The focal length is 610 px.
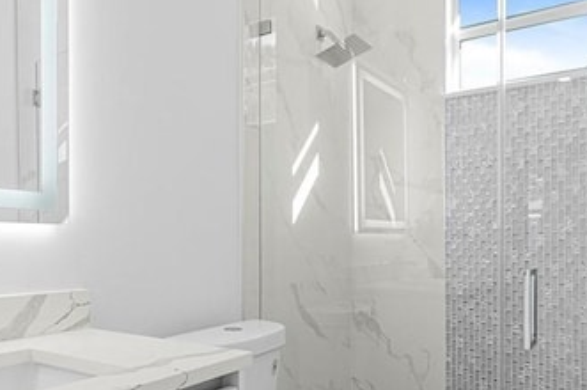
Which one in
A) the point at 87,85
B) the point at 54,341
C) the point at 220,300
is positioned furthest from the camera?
the point at 220,300

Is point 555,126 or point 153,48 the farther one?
point 555,126

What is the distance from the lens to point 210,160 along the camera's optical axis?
185 centimetres

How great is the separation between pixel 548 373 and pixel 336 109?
1.09 metres

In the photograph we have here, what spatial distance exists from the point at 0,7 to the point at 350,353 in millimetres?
1446

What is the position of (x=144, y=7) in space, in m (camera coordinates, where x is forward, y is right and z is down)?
(1.65, -0.39, -0.48)

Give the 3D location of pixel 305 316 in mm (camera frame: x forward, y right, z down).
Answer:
(2090, 42, 426)

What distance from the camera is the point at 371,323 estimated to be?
2.03 m

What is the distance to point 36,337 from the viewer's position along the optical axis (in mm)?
1220

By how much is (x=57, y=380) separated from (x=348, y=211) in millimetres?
1189

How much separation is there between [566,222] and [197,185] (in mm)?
1147

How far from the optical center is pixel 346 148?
2046 mm

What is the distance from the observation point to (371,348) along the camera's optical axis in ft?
6.66

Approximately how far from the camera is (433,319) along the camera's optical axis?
199 cm

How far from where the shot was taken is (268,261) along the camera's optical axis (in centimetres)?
205

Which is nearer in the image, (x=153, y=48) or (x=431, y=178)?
(x=153, y=48)

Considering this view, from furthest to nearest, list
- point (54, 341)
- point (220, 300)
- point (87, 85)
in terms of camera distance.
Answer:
point (220, 300) → point (87, 85) → point (54, 341)

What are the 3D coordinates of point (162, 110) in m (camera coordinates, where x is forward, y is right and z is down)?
(1.67, -0.36, -0.22)

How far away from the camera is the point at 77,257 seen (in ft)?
4.57

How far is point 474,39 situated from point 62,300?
1442mm

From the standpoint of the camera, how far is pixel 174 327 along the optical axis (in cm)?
166

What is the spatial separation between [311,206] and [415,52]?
593 mm

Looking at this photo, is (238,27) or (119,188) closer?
(119,188)
